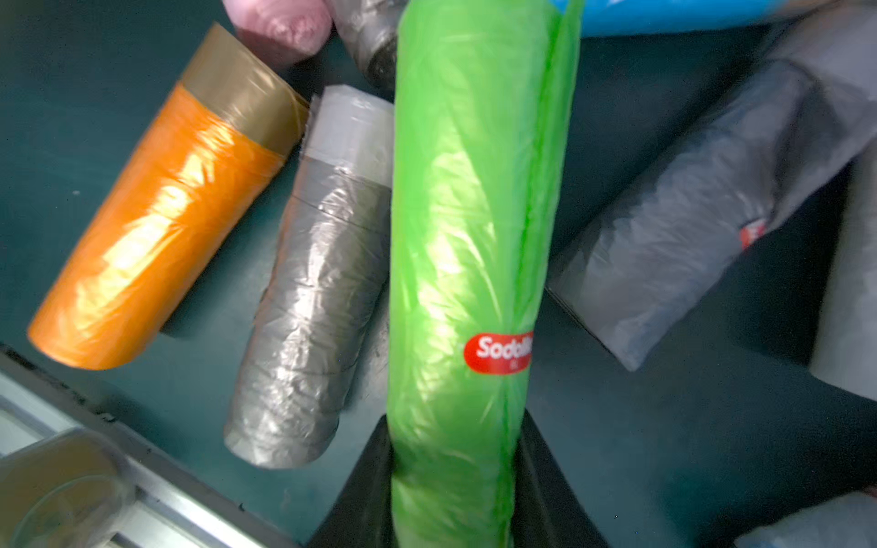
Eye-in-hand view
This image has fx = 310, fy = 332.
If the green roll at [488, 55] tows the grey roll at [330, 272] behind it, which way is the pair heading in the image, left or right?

right

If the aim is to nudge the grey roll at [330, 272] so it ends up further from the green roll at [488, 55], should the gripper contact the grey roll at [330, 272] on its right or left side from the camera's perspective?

right

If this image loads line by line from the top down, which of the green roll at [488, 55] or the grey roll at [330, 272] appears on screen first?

the green roll

